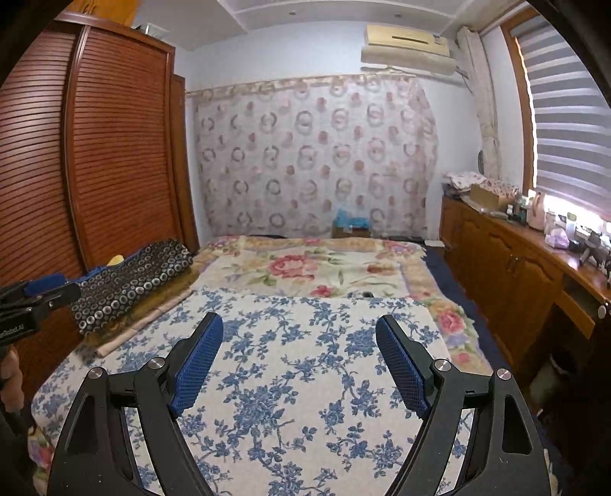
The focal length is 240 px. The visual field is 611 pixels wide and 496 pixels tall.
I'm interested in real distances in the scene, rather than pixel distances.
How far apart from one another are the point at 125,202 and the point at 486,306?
2.132 metres

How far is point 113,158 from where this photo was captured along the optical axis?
734 millimetres

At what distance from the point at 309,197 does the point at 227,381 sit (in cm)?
190.4

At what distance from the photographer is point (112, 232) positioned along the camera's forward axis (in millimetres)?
783

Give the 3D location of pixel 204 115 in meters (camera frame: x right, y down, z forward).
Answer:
(-0.928, -1.314, 1.838)

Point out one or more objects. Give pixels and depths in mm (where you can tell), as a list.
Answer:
- wooden cabinet (507, 275)
- curtain (313, 156): 1919 mm

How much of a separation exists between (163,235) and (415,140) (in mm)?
2051

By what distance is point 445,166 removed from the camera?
174.1 cm

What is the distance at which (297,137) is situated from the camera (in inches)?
73.47

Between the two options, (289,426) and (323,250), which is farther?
(323,250)

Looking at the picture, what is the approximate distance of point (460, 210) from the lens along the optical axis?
155.3 centimetres

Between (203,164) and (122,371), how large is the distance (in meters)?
2.163

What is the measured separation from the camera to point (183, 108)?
170.3cm

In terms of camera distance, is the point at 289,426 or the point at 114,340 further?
the point at 114,340

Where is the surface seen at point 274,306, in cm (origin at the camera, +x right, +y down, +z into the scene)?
(-5.2, 10.8, 45.1)

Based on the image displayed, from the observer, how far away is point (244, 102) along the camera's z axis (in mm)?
1768

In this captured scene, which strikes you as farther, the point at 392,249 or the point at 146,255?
the point at 392,249

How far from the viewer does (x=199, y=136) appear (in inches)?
75.73
